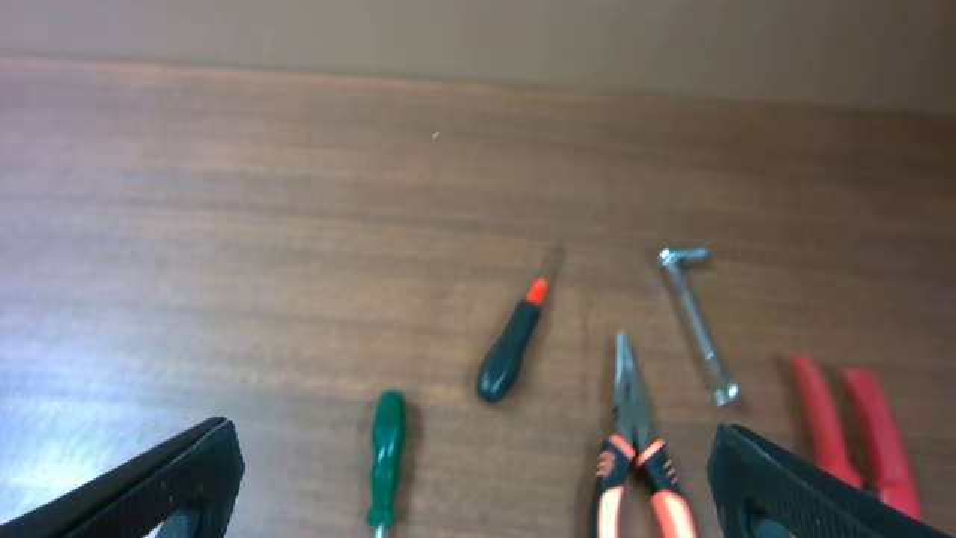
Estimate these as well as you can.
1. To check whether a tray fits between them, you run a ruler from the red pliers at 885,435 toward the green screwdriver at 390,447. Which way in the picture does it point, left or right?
left
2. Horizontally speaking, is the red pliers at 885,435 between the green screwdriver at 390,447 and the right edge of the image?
yes
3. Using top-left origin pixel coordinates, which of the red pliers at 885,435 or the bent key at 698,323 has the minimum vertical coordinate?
the bent key
